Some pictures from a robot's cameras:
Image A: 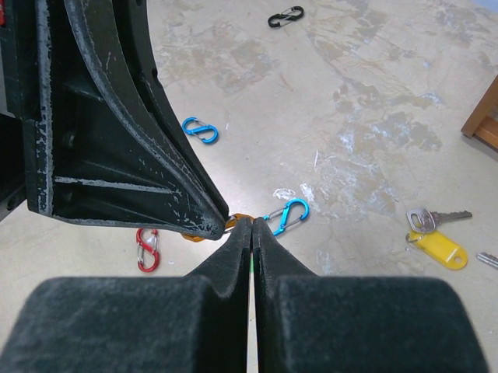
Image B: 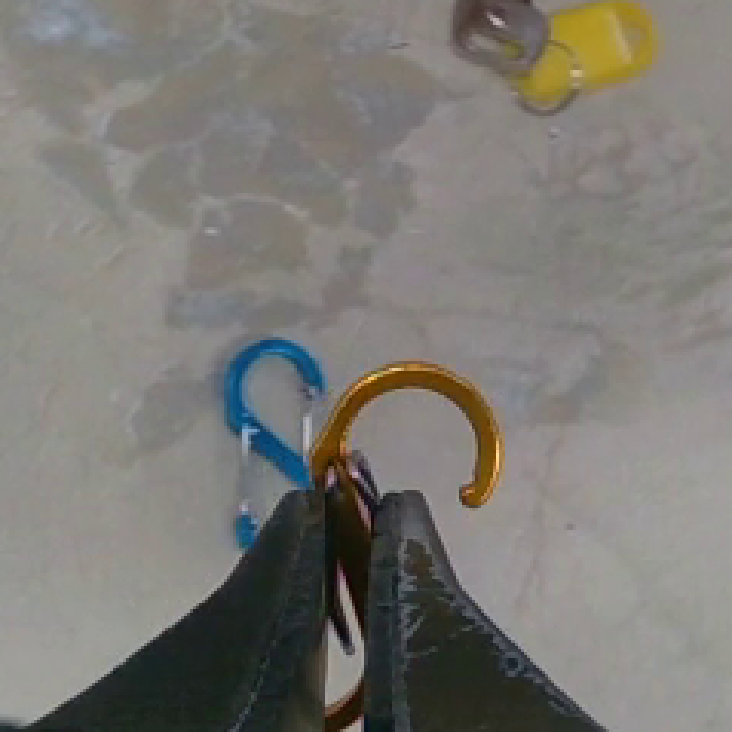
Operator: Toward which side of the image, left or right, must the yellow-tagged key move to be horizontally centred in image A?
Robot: Left.
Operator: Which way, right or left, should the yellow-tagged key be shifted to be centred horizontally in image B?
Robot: Left.
